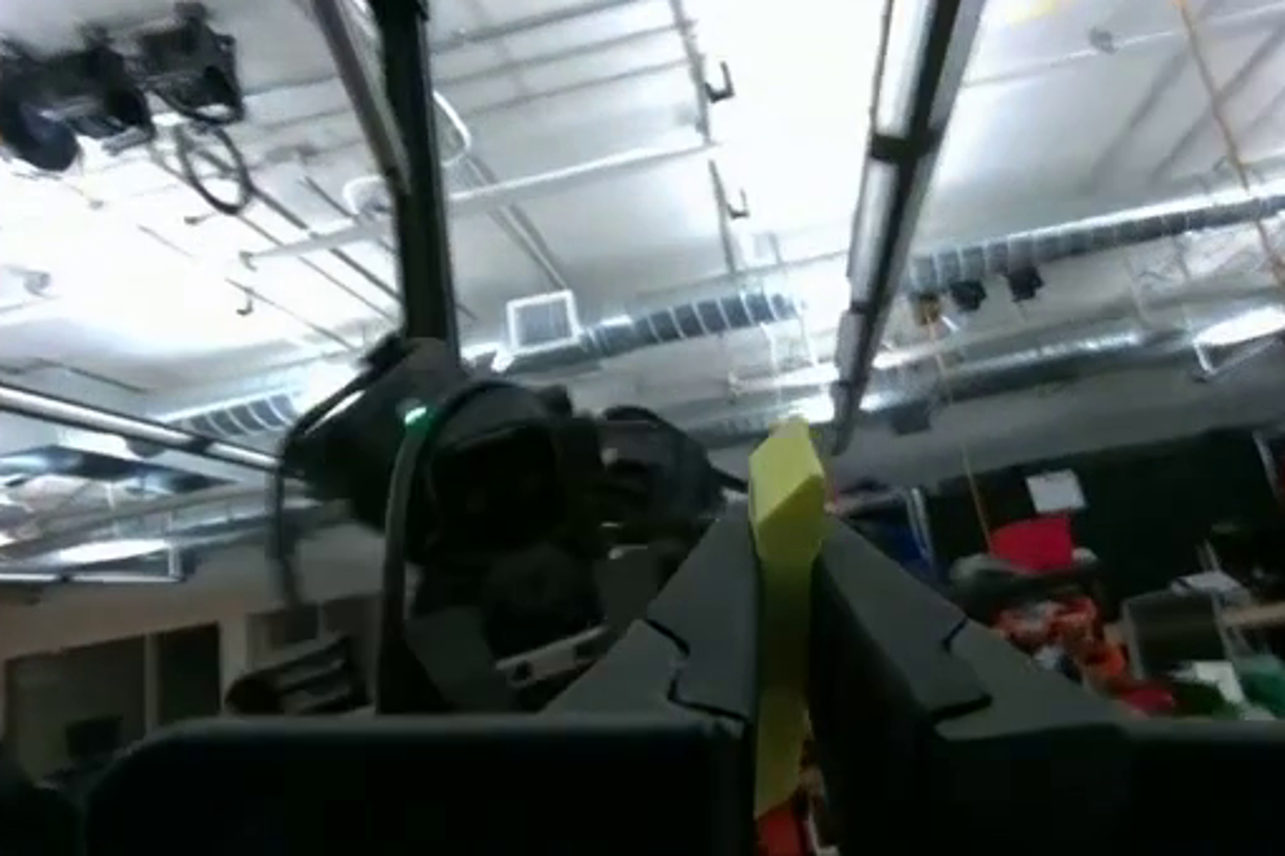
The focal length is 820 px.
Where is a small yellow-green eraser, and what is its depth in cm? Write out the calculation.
Pixel: (784, 467)
Endpoints: (787, 424), (787, 799)
Size in pixels = 799 - 424 = 375 px
Physical size: about 4.2 cm
Depth = focal length * physical size / size in pixels = 820 * 4.2 / 375 = 9.2 cm
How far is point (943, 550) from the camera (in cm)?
464.9
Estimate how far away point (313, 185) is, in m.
3.064
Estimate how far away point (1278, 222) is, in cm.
428.9
